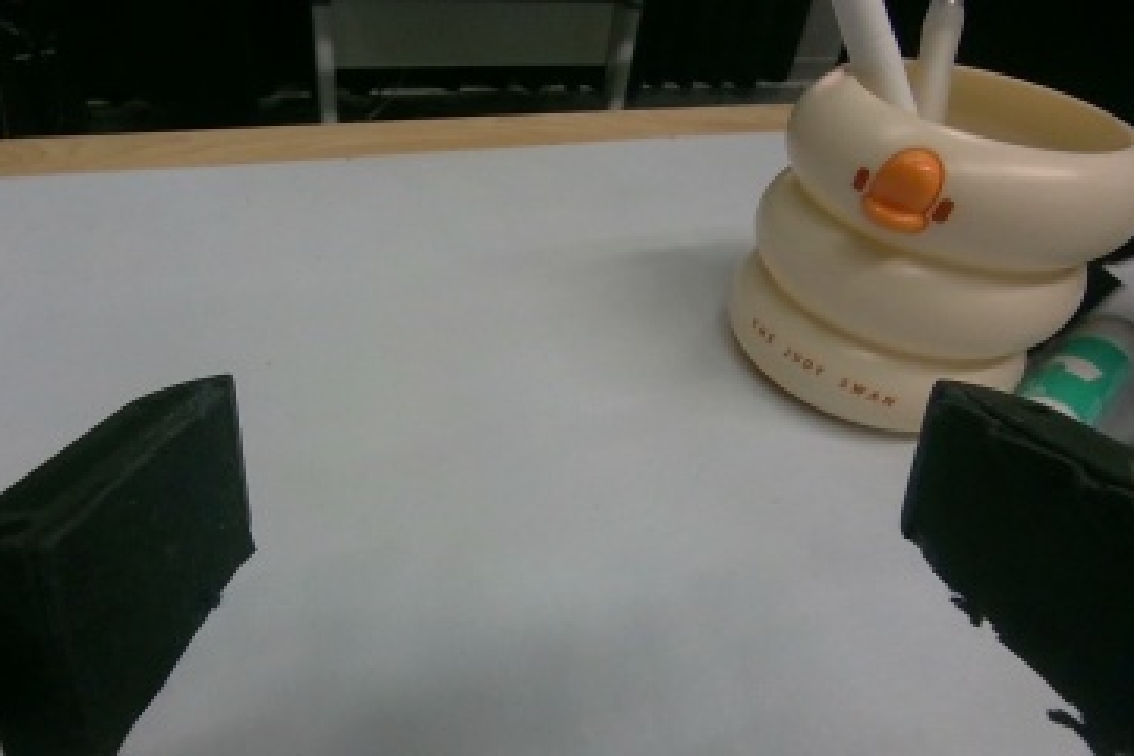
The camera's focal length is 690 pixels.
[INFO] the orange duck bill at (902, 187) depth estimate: 18.2 centimeters.
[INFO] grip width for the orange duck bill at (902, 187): 1.7 centimeters.
